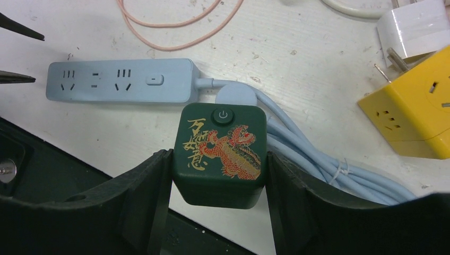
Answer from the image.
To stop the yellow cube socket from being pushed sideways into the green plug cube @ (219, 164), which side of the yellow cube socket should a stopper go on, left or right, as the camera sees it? left
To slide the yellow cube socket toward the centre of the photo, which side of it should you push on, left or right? right
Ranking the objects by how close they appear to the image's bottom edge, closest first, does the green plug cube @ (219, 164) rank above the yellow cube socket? yes
